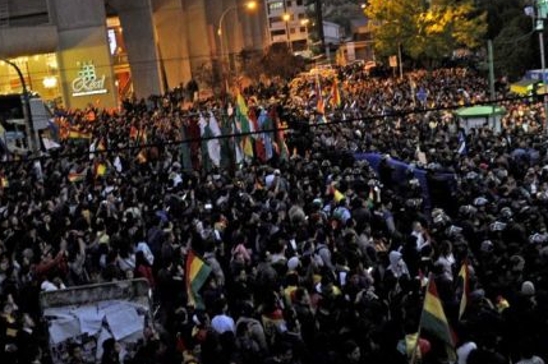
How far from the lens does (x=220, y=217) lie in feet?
47.2

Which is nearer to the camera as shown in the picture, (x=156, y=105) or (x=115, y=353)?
(x=115, y=353)

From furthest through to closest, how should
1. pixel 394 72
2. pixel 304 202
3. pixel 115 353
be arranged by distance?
pixel 394 72 > pixel 304 202 > pixel 115 353

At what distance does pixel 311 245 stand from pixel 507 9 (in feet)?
185

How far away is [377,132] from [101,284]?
1761cm

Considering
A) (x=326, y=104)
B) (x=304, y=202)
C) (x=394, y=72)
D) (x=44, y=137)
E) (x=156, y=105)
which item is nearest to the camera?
(x=304, y=202)

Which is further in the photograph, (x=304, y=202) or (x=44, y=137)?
(x=44, y=137)

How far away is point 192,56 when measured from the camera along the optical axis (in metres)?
62.5

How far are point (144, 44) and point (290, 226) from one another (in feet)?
128

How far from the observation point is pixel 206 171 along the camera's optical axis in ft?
66.2

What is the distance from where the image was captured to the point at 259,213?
14.7 meters

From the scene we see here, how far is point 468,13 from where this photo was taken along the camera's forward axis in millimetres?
64291

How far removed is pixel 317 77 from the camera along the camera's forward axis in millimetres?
44802

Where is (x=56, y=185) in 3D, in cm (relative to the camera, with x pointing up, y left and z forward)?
(-9, 504, 1948)

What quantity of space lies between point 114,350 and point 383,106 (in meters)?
27.0

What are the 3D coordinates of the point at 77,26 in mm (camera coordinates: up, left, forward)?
(8535, 10767, 46031)

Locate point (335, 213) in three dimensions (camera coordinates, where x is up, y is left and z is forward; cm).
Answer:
(-54, -103, 1429)

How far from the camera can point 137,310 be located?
382 inches

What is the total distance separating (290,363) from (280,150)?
1311 cm

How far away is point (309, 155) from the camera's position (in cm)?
2258

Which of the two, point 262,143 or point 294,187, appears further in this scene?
point 262,143

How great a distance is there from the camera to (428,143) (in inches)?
907

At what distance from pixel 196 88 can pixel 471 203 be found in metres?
42.8
